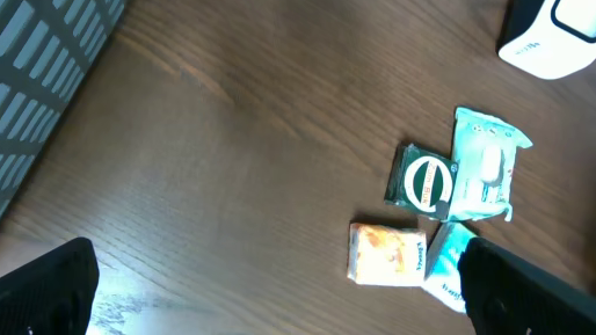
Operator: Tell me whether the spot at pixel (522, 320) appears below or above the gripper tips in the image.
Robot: Below.
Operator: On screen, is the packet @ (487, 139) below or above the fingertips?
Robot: Above.
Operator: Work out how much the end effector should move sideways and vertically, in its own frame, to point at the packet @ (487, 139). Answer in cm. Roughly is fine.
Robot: 23 cm right, 12 cm down.
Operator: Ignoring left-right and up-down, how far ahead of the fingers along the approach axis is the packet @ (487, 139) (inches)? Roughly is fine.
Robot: About 11 in.
